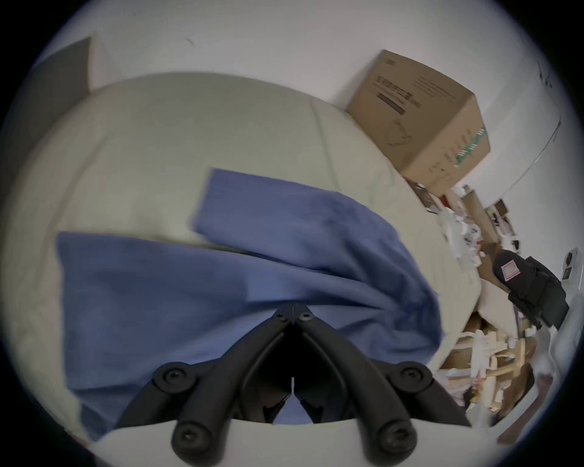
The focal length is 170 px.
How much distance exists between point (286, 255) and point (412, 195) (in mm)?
554

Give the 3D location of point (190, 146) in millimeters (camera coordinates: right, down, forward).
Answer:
(-162, -140, 222)

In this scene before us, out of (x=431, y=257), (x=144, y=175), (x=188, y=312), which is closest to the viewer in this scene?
(x=188, y=312)

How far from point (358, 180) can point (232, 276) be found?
338 mm

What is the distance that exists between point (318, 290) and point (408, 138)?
0.724m

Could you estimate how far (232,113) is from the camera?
0.313 metres

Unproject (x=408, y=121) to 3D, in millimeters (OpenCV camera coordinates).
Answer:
(485, -471, 514)

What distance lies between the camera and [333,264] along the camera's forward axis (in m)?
0.212

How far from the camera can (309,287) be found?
0.179m

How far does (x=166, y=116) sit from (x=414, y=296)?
0.554 m

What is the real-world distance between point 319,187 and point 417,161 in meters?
0.552

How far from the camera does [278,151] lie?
296mm

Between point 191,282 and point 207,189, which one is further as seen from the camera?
point 207,189

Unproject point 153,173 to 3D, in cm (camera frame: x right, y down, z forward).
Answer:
(-18.9, -8.2, 17.6)

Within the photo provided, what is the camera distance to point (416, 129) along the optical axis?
487mm

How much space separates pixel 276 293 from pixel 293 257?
0.047 meters

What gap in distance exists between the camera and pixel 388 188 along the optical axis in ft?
1.386

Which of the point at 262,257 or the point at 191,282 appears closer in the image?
the point at 191,282

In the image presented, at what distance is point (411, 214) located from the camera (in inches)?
16.52

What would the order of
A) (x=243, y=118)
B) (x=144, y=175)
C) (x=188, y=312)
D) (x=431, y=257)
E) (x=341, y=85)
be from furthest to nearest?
(x=341, y=85) > (x=431, y=257) > (x=243, y=118) > (x=144, y=175) > (x=188, y=312)

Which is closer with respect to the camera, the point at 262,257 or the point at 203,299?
the point at 203,299

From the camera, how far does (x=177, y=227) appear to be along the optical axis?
0.163 m

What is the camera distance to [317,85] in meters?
0.706
